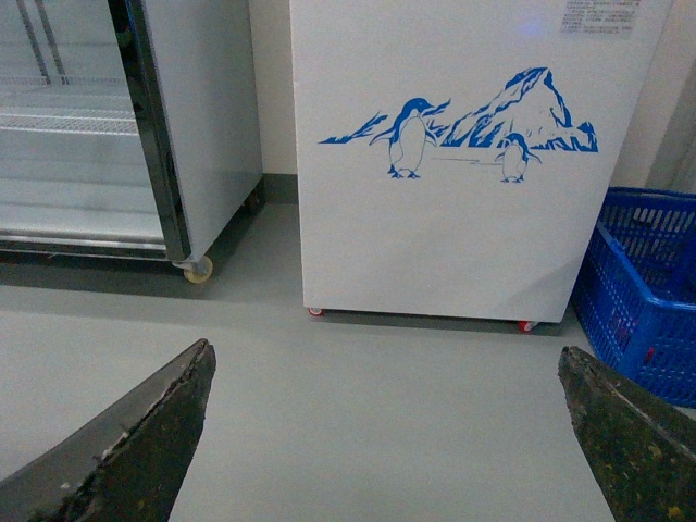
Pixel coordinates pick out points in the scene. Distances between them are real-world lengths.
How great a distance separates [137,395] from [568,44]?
0.688 metres

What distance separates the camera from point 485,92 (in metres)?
0.622

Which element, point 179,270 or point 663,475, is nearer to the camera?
point 663,475

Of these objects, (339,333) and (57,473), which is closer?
(57,473)

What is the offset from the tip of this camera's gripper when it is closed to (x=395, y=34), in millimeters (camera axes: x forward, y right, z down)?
(497, 58, -344)

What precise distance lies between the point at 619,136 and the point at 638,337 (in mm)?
316

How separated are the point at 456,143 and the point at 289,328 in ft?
1.494

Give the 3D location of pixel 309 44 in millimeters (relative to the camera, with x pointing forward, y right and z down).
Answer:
(619, -54, -320)

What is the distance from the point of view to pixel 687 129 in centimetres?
103.1

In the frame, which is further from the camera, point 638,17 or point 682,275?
point 682,275

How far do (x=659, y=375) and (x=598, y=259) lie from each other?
8.55 inches

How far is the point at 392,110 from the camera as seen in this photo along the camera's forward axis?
649 millimetres

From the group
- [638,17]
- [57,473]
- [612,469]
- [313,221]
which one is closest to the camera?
[57,473]

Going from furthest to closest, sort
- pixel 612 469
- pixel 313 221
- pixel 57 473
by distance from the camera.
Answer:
pixel 313 221 > pixel 612 469 > pixel 57 473

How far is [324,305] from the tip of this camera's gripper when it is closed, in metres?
0.768

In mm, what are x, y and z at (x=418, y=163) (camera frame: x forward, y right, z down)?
(692, 113, -165)

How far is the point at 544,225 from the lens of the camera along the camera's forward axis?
727 millimetres

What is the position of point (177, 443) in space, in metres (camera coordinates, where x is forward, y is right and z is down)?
(0.083, -0.033, 0.034)

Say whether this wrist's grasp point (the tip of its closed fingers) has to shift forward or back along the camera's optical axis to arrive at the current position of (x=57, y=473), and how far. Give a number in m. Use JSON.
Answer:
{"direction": "back", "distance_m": 0.041}

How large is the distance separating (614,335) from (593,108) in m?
0.379

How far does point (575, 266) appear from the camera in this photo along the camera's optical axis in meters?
0.768

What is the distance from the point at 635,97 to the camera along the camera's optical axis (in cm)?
60.7

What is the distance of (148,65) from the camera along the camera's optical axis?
66.4cm

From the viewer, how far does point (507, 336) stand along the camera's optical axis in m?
0.842

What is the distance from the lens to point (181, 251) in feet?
2.698

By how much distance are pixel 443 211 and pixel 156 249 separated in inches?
22.84

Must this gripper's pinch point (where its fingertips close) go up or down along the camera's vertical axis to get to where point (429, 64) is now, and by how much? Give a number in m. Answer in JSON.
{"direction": "up", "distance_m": 0.307}
